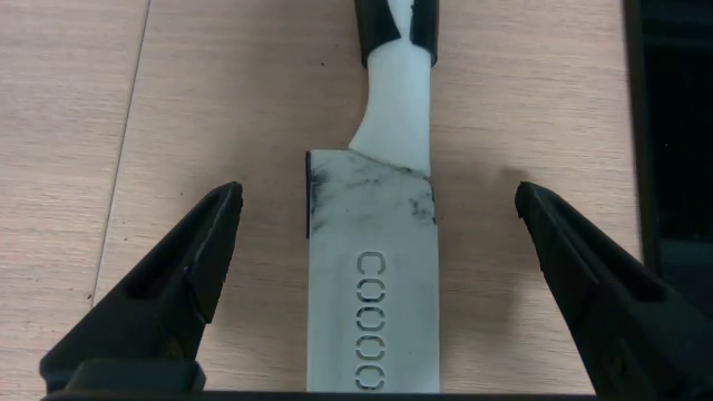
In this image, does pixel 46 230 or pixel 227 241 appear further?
pixel 46 230

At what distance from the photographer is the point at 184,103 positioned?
0.157 metres

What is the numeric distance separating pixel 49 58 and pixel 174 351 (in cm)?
15.7

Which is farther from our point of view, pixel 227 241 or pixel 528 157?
pixel 528 157

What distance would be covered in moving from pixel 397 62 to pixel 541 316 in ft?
0.378

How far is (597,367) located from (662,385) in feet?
0.065

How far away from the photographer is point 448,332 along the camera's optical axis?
14.2 cm

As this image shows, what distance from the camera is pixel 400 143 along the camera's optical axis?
0.133 meters

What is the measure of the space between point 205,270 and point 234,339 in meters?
0.061

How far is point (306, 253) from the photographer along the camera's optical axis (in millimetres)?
146

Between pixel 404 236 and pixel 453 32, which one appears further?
pixel 453 32

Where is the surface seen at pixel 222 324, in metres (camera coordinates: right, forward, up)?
(-0.050, 0.140, -0.050)

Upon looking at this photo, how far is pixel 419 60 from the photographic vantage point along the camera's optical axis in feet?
0.449

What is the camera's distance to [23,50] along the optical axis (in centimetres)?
15.9

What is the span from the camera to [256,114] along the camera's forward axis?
157 mm

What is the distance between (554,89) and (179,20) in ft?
0.561

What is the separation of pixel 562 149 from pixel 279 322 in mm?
139

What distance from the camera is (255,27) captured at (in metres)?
0.165

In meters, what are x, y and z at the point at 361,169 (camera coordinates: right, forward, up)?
(0.004, 0.128, 0.009)

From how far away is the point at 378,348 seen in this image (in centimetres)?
12.0

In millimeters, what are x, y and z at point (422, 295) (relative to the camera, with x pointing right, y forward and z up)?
(24, 123, -34)
